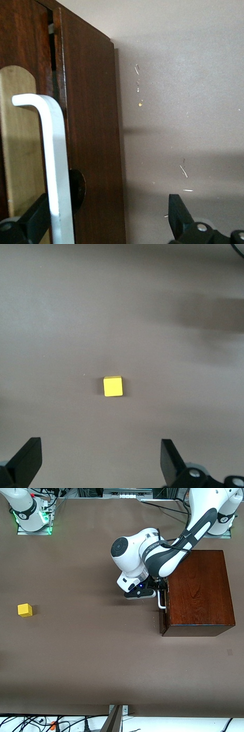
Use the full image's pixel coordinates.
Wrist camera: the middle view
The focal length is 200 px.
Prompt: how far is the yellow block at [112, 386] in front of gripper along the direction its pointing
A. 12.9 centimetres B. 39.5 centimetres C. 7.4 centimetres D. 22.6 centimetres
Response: B.

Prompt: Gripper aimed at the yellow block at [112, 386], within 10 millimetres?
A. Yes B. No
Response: B.

